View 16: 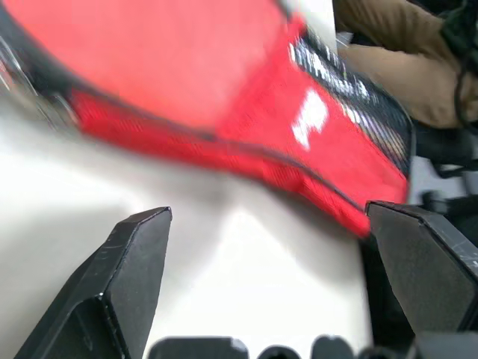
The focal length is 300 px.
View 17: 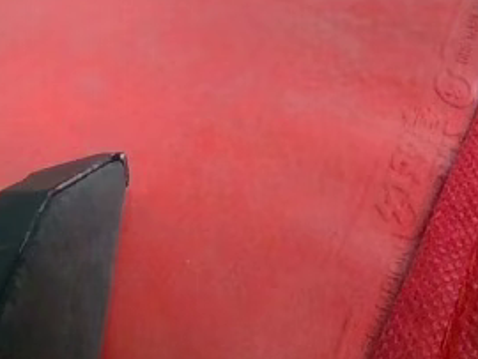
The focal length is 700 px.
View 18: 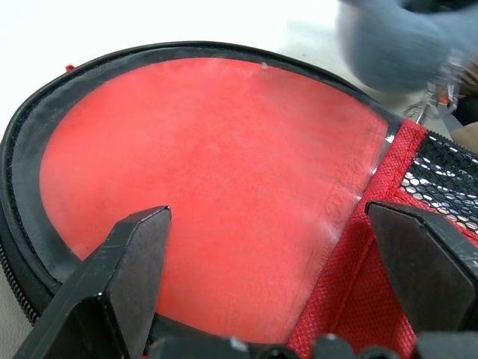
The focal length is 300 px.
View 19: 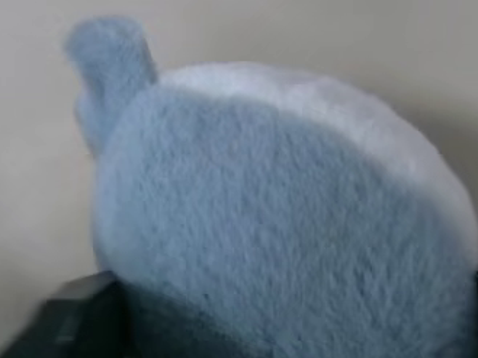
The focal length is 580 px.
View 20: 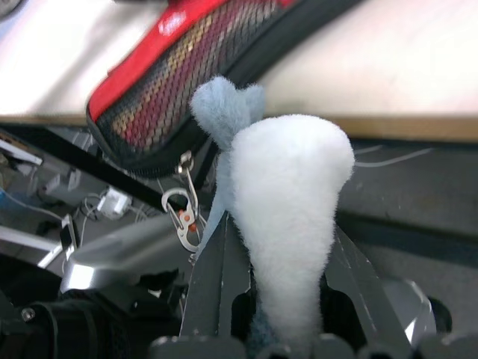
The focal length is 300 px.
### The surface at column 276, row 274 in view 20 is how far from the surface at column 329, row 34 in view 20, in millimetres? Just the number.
160

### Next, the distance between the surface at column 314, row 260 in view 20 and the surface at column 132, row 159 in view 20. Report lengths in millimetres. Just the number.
147

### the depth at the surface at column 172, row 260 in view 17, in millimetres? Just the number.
106

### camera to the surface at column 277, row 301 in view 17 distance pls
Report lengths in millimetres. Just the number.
101

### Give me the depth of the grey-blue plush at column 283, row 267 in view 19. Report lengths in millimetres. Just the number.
80

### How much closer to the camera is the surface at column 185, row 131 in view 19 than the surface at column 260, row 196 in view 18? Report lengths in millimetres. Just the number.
29

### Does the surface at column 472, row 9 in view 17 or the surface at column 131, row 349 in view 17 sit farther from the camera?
surface at column 472, row 9 in view 17

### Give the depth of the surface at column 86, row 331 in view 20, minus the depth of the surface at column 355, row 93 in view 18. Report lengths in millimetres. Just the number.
39

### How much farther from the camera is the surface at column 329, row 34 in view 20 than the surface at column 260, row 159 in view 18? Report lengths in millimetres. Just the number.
41

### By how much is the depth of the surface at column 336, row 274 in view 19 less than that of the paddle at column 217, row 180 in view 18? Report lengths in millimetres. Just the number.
45

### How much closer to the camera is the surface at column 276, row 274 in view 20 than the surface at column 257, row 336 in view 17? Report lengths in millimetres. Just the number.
34

